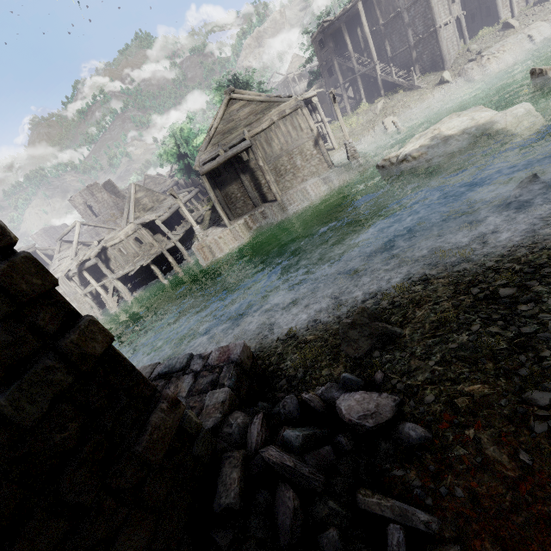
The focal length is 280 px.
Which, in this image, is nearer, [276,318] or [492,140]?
[276,318]

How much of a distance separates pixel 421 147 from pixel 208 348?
1386 cm

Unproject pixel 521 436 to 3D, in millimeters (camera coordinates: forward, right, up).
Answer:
(2900, 2588, -1690)

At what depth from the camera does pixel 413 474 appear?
3.09m

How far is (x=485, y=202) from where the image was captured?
9.30m

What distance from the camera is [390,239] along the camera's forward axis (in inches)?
420

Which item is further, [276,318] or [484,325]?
[276,318]

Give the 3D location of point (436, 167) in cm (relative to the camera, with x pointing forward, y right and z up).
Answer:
(1330, 775, 522)

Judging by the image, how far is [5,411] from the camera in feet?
6.79

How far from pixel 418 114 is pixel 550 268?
941 inches

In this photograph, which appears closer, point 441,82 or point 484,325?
point 484,325

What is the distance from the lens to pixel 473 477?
2770 mm

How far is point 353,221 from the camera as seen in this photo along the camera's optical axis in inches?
571

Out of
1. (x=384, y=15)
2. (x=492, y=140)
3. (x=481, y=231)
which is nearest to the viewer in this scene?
(x=481, y=231)

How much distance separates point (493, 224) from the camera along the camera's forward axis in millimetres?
7695

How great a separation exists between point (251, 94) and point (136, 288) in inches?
865

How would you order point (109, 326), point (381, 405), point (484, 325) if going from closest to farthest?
point (381, 405), point (484, 325), point (109, 326)

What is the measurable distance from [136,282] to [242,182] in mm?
16079

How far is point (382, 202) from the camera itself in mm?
14602

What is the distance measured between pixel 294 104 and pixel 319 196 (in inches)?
292

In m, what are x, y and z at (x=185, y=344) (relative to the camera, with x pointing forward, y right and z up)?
(12.28, -4.01, -3.09)

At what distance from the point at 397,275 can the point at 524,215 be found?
140 inches

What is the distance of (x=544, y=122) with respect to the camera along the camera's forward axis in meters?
12.0
